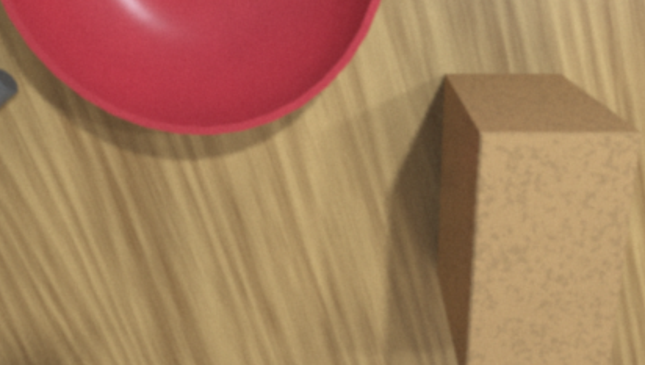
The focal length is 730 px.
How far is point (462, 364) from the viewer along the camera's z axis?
0.240 metres

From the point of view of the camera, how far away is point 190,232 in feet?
1.048

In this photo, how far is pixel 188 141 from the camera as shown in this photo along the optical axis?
30.6 cm

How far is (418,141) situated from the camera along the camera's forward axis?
11.86 inches

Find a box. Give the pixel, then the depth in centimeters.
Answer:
(533, 231), 21.5 centimeters

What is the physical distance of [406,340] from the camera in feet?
1.091

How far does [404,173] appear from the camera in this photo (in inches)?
12.05

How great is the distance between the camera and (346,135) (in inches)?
11.88

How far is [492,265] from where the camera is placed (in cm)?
21.9

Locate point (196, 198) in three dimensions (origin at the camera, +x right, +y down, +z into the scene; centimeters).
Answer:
(-5.3, 0.7, 31.4)
